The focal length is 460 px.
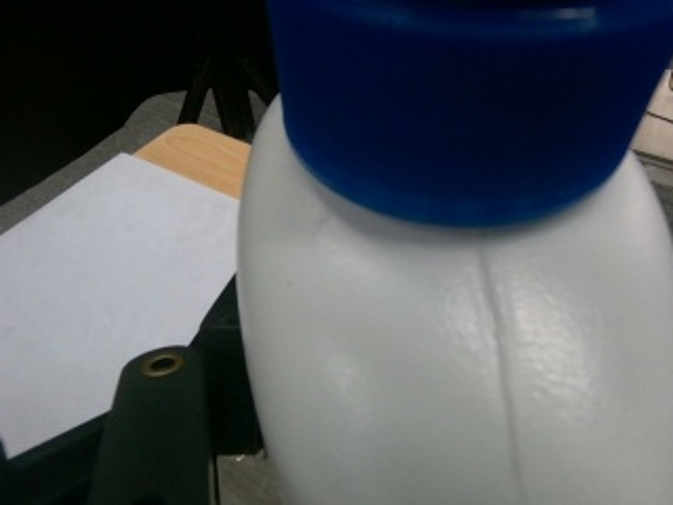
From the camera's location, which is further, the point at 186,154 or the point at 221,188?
the point at 186,154

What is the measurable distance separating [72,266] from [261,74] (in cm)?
119.9

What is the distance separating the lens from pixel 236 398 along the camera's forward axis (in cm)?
8.5

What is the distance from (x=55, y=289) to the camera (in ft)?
1.147

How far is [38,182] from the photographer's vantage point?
1248mm

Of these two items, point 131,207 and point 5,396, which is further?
point 131,207

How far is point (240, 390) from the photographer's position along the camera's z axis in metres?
0.085

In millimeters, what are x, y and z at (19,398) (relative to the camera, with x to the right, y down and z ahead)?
(-196, 91, 294)

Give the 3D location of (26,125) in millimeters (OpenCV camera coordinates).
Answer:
(-753, -311, 1158)

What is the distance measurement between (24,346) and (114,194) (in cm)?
15.0

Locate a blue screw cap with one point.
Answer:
(474, 118)

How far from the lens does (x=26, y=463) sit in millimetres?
72

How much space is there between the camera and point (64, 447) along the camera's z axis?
74 millimetres

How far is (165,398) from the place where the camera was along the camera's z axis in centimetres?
7.2

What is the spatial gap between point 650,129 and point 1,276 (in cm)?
177.9

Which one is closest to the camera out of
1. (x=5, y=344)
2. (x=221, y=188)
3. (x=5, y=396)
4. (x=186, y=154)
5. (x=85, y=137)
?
(x=5, y=396)

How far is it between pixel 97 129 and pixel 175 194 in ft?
3.587

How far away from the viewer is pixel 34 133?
1181mm
